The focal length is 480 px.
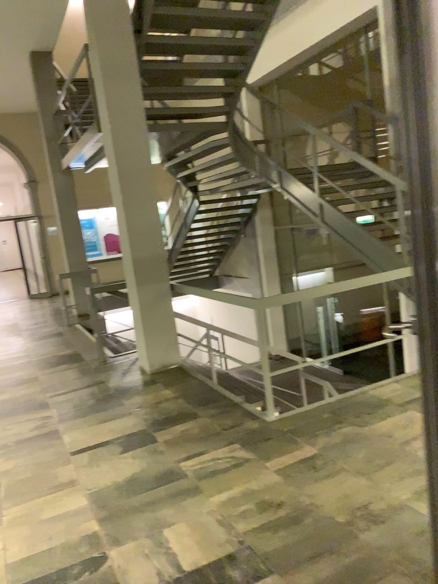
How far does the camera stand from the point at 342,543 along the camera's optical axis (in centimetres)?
214

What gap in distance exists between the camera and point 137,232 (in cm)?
484

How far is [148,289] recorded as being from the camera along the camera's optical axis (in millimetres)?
4934

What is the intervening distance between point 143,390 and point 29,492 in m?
1.68

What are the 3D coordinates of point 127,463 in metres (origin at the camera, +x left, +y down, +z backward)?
(0.58, 1.15, -3.13)

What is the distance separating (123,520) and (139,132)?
139 inches

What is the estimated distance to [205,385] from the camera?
451cm

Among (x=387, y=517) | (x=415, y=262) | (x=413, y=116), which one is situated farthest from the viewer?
(x=387, y=517)

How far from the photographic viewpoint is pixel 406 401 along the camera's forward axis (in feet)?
11.5

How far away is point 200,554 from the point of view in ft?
7.13

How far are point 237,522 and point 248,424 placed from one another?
116 cm

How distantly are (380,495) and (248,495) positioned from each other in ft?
2.23

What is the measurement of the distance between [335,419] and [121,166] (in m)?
3.07

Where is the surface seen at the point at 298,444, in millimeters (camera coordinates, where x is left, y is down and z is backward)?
(-518, 1021, -3105)

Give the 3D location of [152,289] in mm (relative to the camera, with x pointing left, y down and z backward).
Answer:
(667, 42, -4965)

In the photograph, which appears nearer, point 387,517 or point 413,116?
point 413,116

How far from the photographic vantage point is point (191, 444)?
329cm

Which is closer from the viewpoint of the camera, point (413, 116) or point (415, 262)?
point (415, 262)

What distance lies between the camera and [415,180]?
3.33ft

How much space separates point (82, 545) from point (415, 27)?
2.51m

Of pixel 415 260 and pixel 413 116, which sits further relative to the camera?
pixel 413 116

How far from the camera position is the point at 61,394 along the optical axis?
15.4ft

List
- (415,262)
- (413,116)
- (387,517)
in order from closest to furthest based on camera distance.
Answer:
(415,262)
(413,116)
(387,517)
